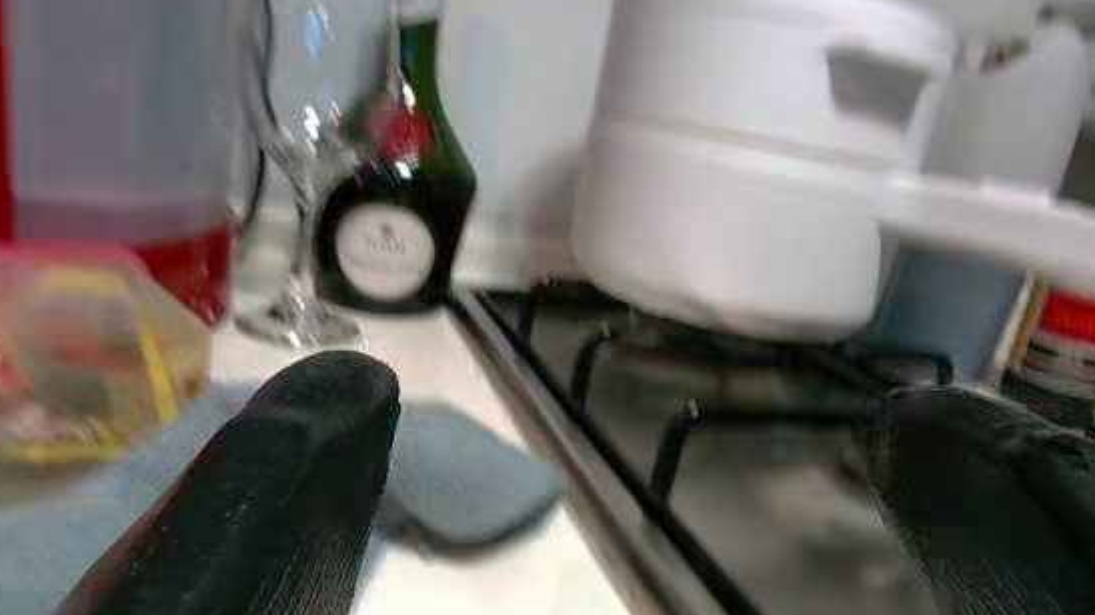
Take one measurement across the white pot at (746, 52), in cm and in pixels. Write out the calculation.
True span ≈ 18.0 cm
Endpoints: (608, 30), (942, 84)
Span in pixels = √((942 − 608)² + (84 − 30)²) = 338 px
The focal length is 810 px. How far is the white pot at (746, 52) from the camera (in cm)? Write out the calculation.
Distance from the camera = focal length × true span / span in pixels = 810 × 18.0 / 338 = 43.1 cm
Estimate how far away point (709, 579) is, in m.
0.26
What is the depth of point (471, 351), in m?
0.48
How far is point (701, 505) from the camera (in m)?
0.32
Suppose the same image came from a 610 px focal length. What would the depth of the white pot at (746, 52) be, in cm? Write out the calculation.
Distance from the camera = focal length × true span / span in pixels = 610 × 18.0 / 338 = 32.5 cm
